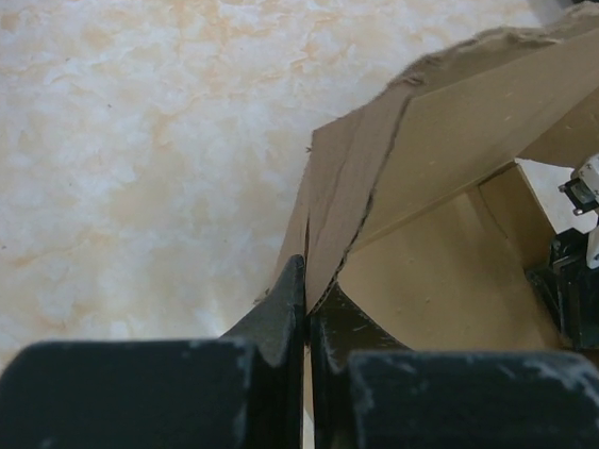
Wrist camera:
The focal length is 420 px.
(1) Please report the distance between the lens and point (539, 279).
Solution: 38 centimeters
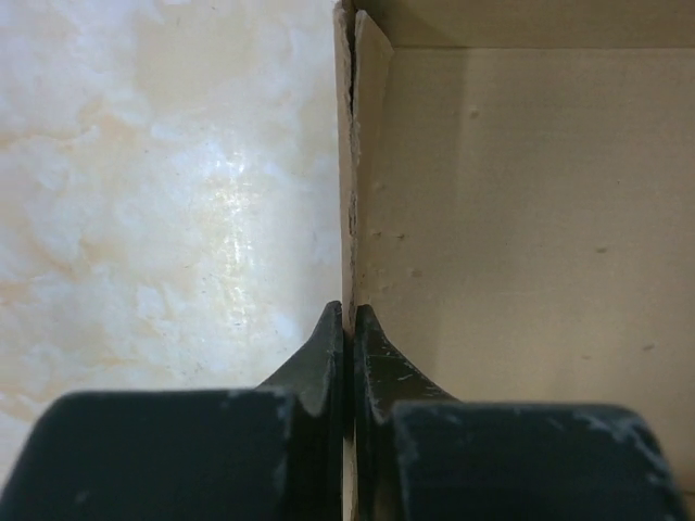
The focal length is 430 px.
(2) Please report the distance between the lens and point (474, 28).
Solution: 14 centimeters
